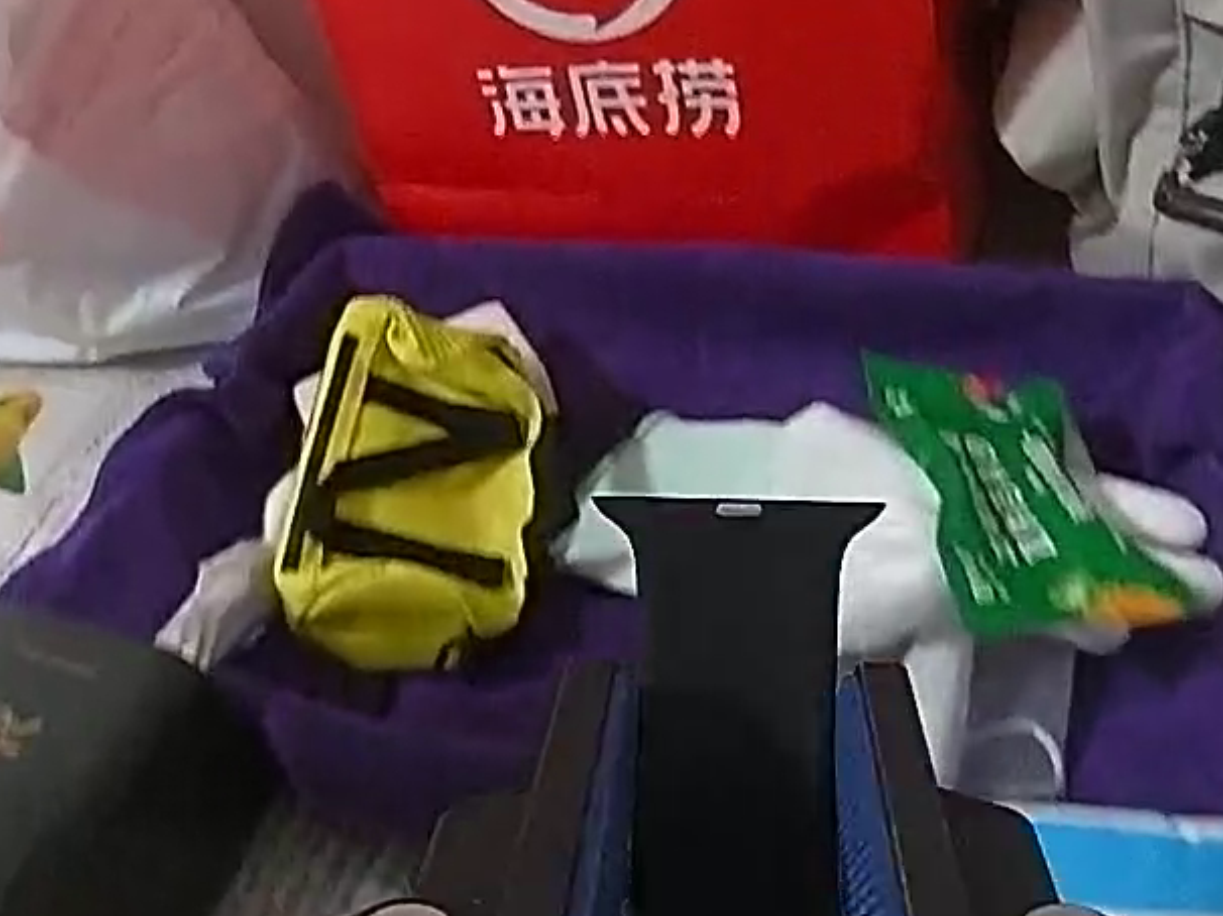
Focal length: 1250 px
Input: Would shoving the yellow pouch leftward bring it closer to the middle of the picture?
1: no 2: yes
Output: 1
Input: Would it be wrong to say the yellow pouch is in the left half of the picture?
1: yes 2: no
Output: 2
